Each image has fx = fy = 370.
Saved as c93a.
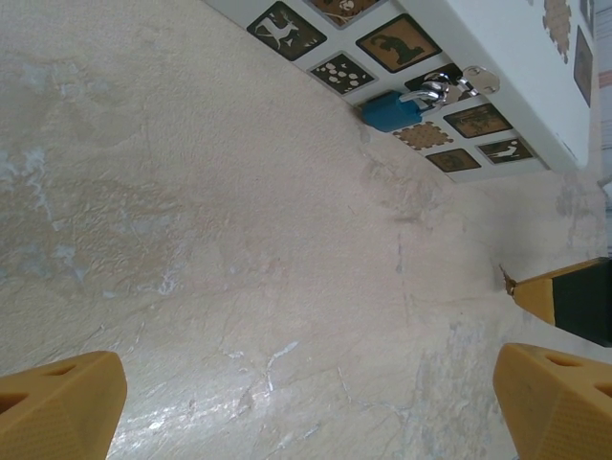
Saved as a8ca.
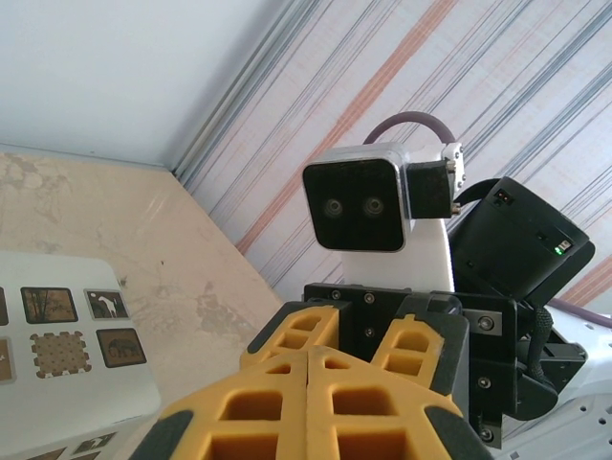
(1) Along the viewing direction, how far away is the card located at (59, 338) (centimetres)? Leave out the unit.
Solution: 30.1
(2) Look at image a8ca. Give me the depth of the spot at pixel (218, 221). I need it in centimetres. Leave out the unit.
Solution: 90.3
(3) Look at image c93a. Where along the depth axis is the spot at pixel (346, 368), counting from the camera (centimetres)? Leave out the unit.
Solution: 20.9
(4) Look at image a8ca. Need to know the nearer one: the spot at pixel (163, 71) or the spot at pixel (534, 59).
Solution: spot at pixel (534, 59)
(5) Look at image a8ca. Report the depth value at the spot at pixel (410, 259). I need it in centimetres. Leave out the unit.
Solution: 16.2
